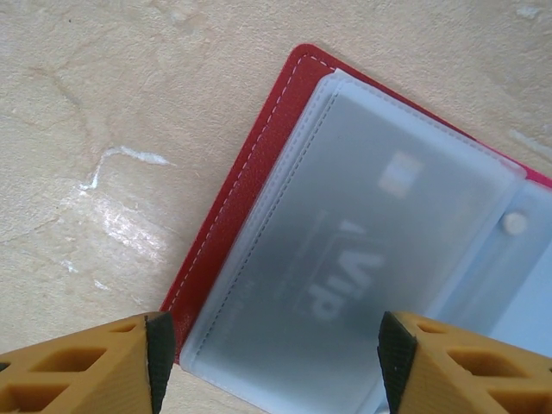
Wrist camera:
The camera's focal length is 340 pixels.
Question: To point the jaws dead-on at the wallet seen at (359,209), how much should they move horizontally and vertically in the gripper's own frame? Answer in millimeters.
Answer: Right: 22mm, up: 30mm.

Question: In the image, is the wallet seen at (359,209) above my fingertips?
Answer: Yes.

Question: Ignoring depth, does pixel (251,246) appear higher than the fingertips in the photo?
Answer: Yes.

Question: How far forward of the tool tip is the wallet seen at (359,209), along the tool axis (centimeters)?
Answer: 1.4cm.

